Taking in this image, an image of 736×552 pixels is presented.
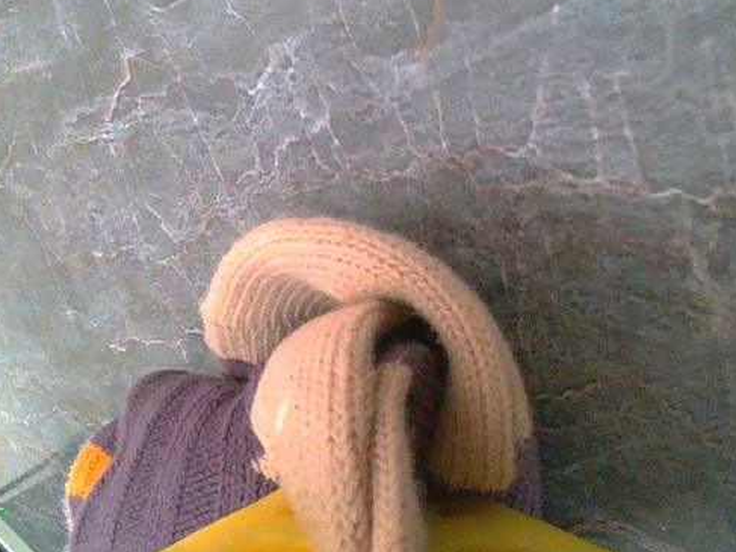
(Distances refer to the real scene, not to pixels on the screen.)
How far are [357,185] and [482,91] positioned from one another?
0.093ft

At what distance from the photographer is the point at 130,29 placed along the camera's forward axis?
126mm

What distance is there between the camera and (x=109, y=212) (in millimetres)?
158

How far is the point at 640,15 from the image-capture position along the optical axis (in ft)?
0.218

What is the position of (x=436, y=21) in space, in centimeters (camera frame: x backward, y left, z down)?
(-8.2, -0.9, -3.5)

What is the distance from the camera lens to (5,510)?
14.34 inches

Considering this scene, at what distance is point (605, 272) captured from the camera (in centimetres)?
7.9

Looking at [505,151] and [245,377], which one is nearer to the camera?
[505,151]

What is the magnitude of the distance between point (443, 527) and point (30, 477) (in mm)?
297

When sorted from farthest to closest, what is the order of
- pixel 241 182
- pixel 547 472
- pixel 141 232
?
pixel 141 232 → pixel 241 182 → pixel 547 472

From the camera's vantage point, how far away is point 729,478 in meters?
0.077

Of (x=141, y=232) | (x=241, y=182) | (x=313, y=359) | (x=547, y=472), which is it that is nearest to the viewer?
(x=313, y=359)

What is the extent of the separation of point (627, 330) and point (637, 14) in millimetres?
40

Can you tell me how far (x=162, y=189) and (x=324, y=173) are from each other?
52 mm

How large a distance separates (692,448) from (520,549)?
3.0 cm

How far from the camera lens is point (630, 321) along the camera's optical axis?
7.9 centimetres

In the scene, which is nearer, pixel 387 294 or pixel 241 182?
pixel 387 294

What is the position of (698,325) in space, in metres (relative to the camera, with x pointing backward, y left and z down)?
(-0.073, -0.042, 0.006)

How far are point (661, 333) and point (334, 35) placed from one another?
0.215 feet

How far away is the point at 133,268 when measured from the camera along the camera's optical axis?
160 mm

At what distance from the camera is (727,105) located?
0.209 feet

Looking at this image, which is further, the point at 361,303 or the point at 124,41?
the point at 124,41

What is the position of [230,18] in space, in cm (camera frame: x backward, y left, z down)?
(-10.7, 2.5, -4.6)
